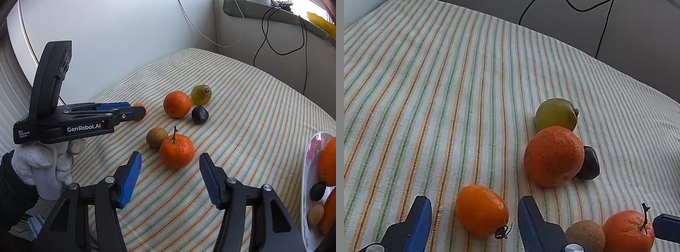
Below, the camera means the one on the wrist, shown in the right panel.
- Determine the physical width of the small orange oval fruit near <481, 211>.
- roughly 2.7 cm
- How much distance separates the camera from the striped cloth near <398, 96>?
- Looks like 17.6 cm.
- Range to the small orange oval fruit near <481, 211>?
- It's 11.8 cm away.
